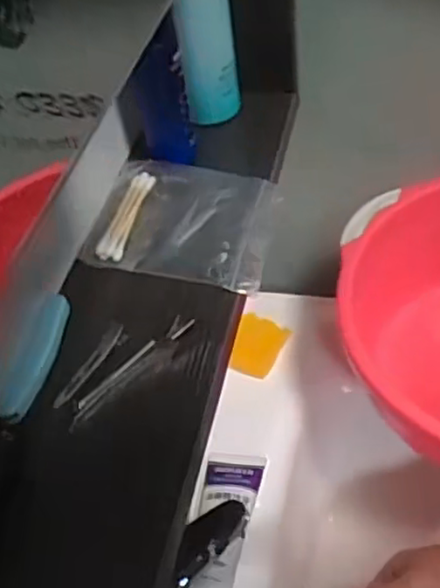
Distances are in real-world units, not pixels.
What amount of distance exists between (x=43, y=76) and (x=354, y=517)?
536 mm

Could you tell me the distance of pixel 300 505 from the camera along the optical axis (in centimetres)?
66.3

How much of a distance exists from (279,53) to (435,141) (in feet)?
0.549

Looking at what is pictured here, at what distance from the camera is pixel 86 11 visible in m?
0.598

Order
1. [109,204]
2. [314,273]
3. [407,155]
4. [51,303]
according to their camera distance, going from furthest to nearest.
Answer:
[314,273]
[407,155]
[109,204]
[51,303]

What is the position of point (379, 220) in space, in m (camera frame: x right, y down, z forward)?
(0.143, -0.065, 0.593)

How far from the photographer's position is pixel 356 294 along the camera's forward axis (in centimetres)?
60.4

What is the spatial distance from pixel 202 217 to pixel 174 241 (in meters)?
0.026

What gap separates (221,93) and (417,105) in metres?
0.215

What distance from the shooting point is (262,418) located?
664 mm

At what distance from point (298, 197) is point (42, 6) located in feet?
0.907

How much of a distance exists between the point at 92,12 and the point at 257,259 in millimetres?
323

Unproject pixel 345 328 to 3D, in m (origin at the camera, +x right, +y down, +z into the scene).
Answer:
(0.117, 0.032, 0.607)

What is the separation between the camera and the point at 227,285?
375 millimetres

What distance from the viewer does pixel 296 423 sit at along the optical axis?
0.657m

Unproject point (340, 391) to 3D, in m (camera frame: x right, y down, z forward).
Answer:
(0.121, 0.099, 0.651)

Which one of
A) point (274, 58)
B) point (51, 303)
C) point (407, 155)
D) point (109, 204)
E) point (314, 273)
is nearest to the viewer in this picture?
point (51, 303)

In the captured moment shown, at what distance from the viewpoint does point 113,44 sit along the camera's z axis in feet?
2.055

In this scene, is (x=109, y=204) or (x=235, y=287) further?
(x=109, y=204)

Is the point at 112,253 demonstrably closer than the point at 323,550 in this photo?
Yes

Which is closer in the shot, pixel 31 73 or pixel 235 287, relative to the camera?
pixel 235 287

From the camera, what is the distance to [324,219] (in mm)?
676

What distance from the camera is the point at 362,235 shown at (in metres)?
0.592
